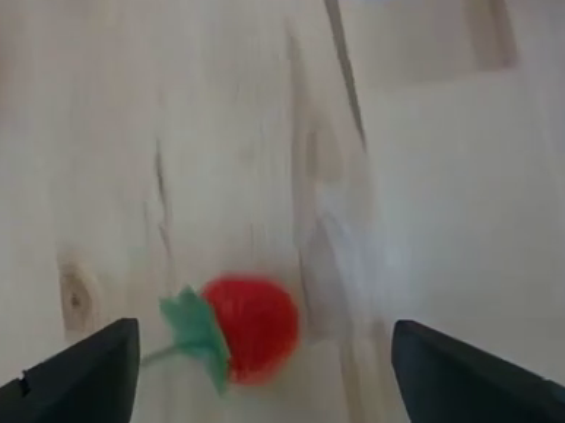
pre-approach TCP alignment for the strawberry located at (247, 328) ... 0.5 cm left / 0.3 cm up
